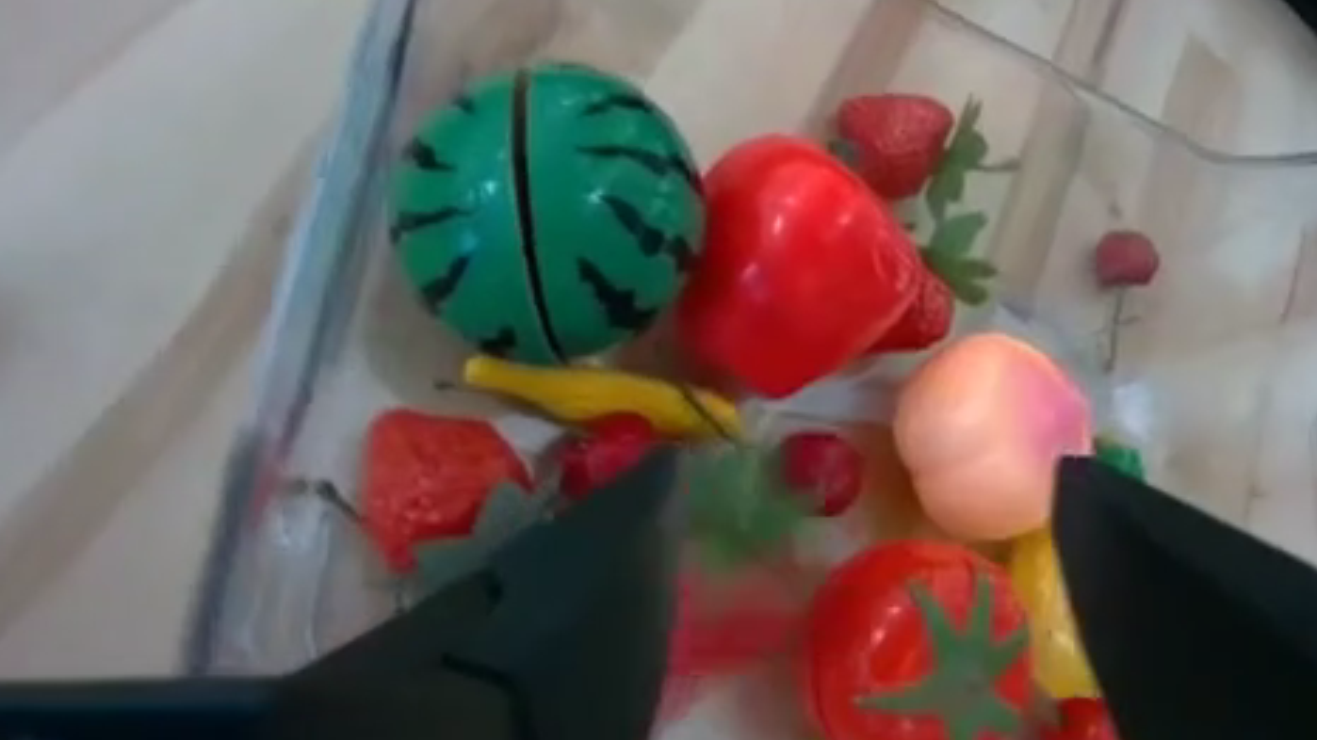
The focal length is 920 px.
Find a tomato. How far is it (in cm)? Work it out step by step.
Position in the image: (936, 653)
Opposite edges: (806, 662), (1030, 662)
Size in the image = 1030 - 806 = 224 px
Real size ≈ 5.0 cm
Depth = focal length * real size / size in the image = 920 * 5.0 / 224 = 20.5 cm
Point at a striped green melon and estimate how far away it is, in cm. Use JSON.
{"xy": [546, 213], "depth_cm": 16.5}
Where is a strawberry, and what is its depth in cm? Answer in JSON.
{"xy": [897, 139], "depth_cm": 26.6}
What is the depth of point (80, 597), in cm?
16.2
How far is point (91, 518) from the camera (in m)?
0.17
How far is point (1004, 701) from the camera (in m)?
0.20
